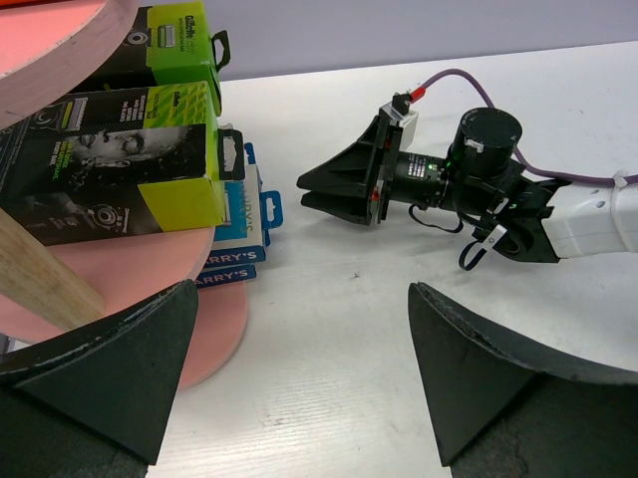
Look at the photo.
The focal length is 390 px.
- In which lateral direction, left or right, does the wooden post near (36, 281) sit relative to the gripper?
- Left
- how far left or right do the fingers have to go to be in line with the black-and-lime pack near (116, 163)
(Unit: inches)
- Left by 4.9 inches
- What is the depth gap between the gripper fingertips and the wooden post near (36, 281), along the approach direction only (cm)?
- About 2.5 centimeters
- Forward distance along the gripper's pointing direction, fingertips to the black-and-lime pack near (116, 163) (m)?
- About 0.114 meters
